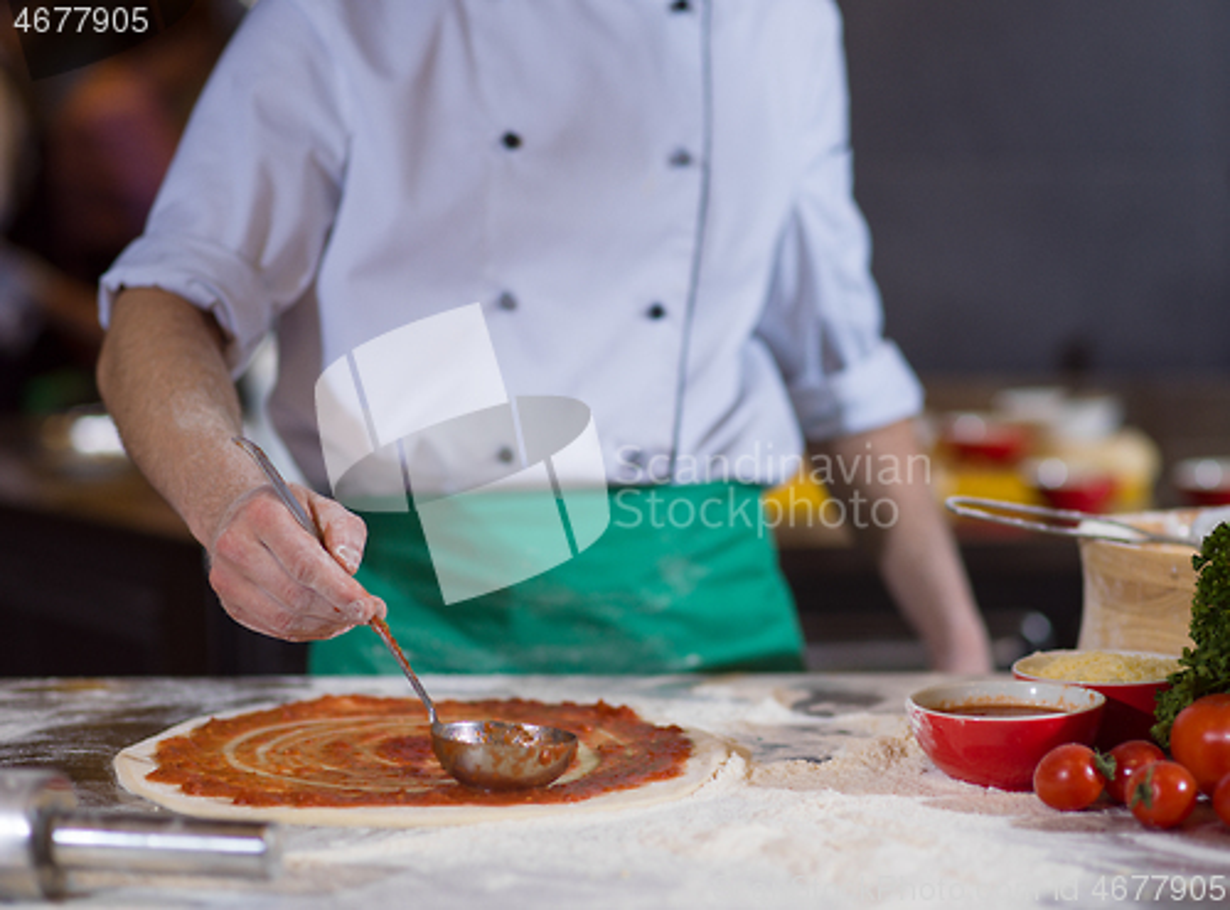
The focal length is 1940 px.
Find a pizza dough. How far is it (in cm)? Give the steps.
Pixel: (377, 736)
Endpoints: (116, 761), (717, 771)
Apparent size = sqrt((717 - 116)**2 + (771 - 761)**2) = 601 px
Actual size ~ 38.2 cm
Distance from the camera = focal length * actual size / apparent size = 1940 * 38.2 / 601 = 123.3 cm
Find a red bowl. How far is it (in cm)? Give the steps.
Pixel: (999, 736)
Endpoints: (916, 736), (1100, 719)
Apparent size = sqrt((1100 - 916)**2 + (736 - 719)**2) = 185 px
Actual size ~ 11.0 cm
Distance from the camera = focal length * actual size / apparent size = 1940 * 11.0 / 185 = 115.4 cm
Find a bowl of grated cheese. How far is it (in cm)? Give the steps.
Pixel: (1110, 682)
Endpoints: (1022, 657), (1154, 702)
Apparent size = sqrt((1154 - 1022)**2 + (702 - 657)**2) = 139 px
Actual size ~ 8.7 cm
Distance from the camera = focal length * actual size / apparent size = 1940 * 8.7 / 139 = 121.4 cm
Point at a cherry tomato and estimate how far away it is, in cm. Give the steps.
Pixel: (1068, 778)
Endpoints: (1034, 790), (1095, 766)
Apparent size = sqrt((1095 - 1034)**2 + (790 - 766)**2) = 66 px
Actual size ~ 3.8 cm
Distance from the camera = focal length * actual size / apparent size = 1940 * 3.8 / 66 = 111.7 cm
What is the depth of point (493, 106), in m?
1.566
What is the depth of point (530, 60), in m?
1.569
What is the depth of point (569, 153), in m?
1.582
